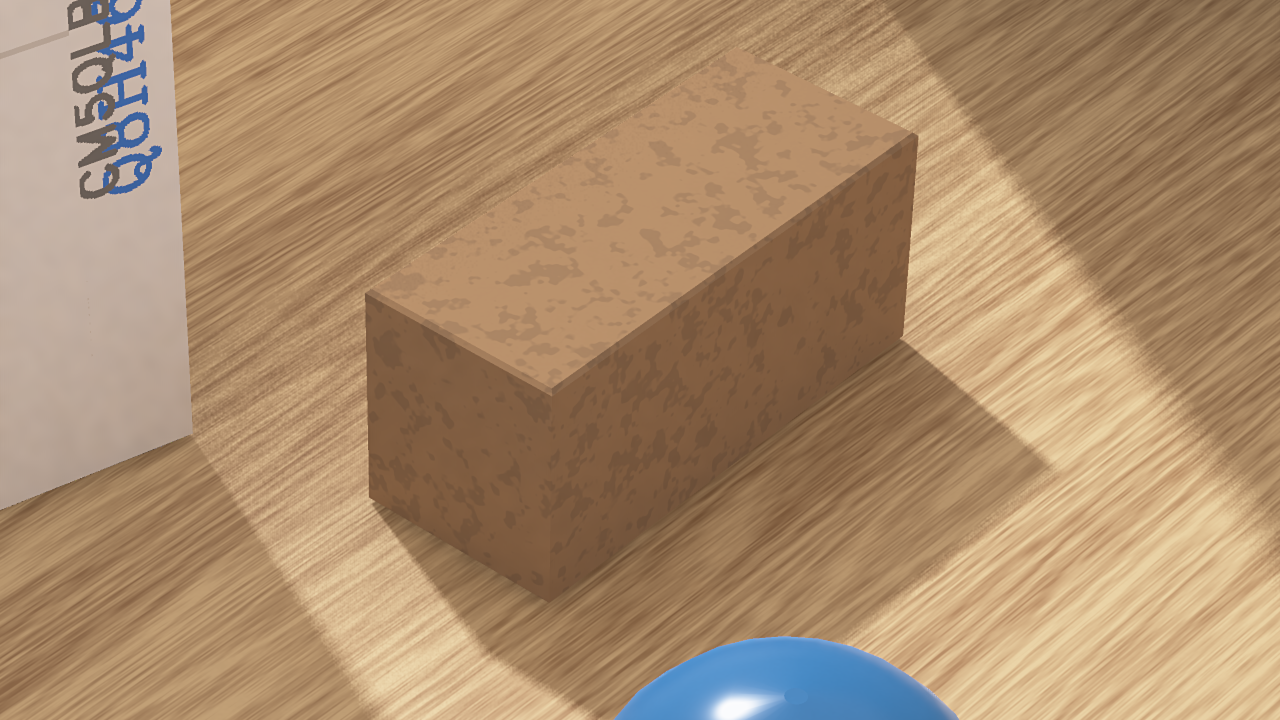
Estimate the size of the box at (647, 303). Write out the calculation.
Physical span ≈ 11.3 cm
Edges: (382, 504), (889, 122)
Span in pixels = sqrt((889 - 382)^2 + (504 - 122)^2) = 635 px
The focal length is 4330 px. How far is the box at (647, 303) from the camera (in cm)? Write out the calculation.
Distance = focal length * physical span / span in pixels = 4330 * 11.3 / 635 = 77.1 cm
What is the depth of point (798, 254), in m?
0.754
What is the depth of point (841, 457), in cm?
77.1
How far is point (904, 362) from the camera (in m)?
0.793
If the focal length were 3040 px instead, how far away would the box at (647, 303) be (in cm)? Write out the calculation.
Distance = focal length * physical span / span in pixels = 3040 * 11.3 / 635 = 54.1 cm
